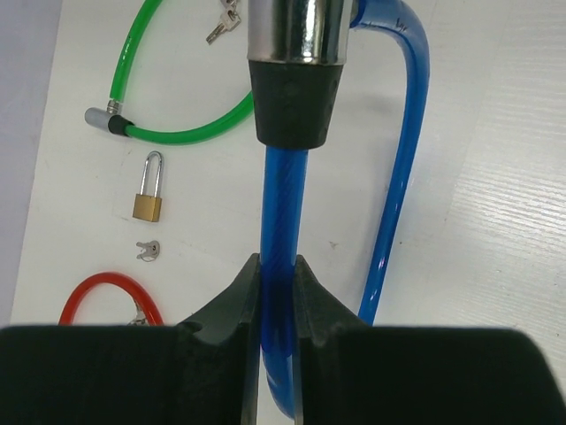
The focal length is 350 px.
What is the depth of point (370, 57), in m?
0.268
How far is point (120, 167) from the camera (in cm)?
39.0
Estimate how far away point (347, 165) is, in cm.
27.6
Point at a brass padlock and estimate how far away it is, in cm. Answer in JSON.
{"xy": [146, 205], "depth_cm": 35.7}
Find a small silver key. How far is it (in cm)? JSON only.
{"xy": [231, 18], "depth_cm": 32.3}
